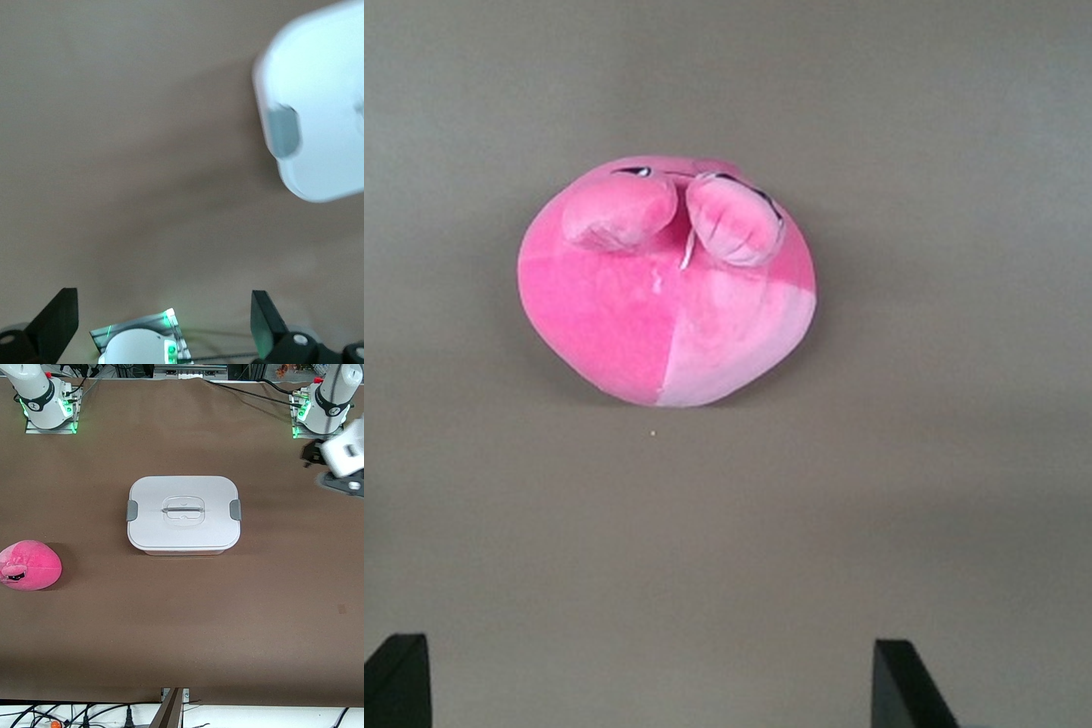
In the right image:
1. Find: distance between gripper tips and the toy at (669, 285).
Roughly 27.1 cm.
